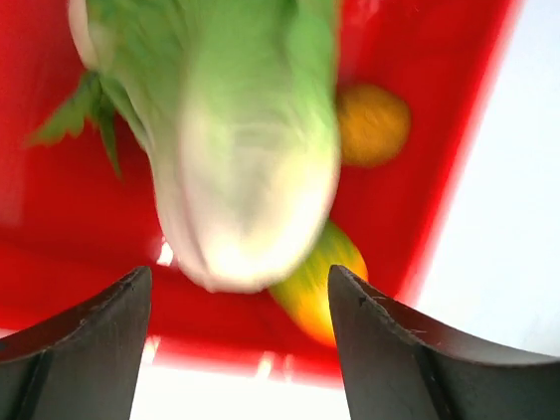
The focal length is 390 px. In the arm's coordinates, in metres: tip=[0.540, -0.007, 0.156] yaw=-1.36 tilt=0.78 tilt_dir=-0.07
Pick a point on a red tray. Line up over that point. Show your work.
Red tray: at (3, 186)
Going straight down, the gripper lands at: (225, 258)
Offset right in the picture ~ -0.114 m
Offset up in the picture ~ 0.030 m
Picture right, in the arm's axes = (cos(yaw), sin(yaw)) = (cos(-1.36), sin(-1.36)) = (0.209, -0.978)
Picture up, in the arm's axes = (-sin(yaw), cos(yaw)) = (0.978, 0.209)
Move = offset right * picture right + offset up * picture up = -0.114 * (0.209, -0.978) + 0.030 * (0.978, 0.209) = (0.006, 0.118) m
New position = tip + move = (0.540, -0.007) + (0.006, 0.118) = (0.546, 0.111) m
Length of the move = sqrt(0.006**2 + 0.118**2) = 0.118 m
Already lined up (within 0.02 m)? 0.118 >= 0.02, so no
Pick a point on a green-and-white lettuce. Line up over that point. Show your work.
Green-and-white lettuce: at (242, 136)
Going straight down, the gripper lands at: (225, 258)
Offset right in the picture ~ 0.007 m
Offset up in the picture ~ 0.052 m
Picture right, in the arm's axes = (cos(yaw), sin(yaw)) = (cos(-1.36), sin(-1.36)) = (0.209, -0.978)
Picture up, in the arm's axes = (-sin(yaw), cos(yaw)) = (0.978, 0.209)
Move = offset right * picture right + offset up * picture up = 0.007 * (0.209, -0.978) + 0.052 * (0.978, 0.209) = (0.052, 0.004) m
New position = tip + move = (0.540, -0.007) + (0.052, 0.004) = (0.592, -0.003) m
Length of the move = sqrt(0.052**2 + 0.004**2) = 0.052 m
Already lined up (within 0.02 m)? 0.052 >= 0.02, so no
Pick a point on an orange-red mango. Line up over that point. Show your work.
Orange-red mango: at (316, 286)
Going straight down, the gripper lands at: (225, 258)
Offset right in the picture ~ 0.064 m
Offset up in the picture ~ -0.030 m
Picture right, in the arm's axes = (cos(yaw), sin(yaw)) = (cos(-1.36), sin(-1.36)) = (0.209, -0.978)
Picture up, in the arm's axes = (-sin(yaw), cos(yaw)) = (0.978, 0.209)
Move = offset right * picture right + offset up * picture up = 0.064 * (0.209, -0.978) + (-0.030) * (0.978, 0.209) = (-0.016, -0.069) m
New position = tip + move = (0.540, -0.007) + (-0.016, -0.069) = (0.524, -0.076) m
Length of the move = sqrt((-0.016)**2 + (-0.069)**2) = 0.071 m
Already lined up (within 0.02 m)? 0.071 >= 0.02, so no
